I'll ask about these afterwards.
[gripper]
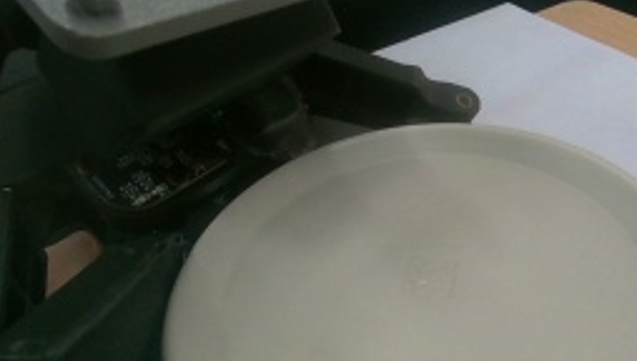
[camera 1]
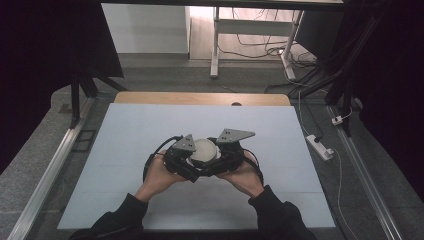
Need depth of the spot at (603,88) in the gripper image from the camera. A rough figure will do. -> about 0.41 m
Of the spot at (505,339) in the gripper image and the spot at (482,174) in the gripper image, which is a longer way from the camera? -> the spot at (482,174) in the gripper image
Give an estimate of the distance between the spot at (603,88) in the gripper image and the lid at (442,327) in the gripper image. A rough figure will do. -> about 0.41 m
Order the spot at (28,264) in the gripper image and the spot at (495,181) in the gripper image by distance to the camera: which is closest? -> the spot at (495,181) in the gripper image
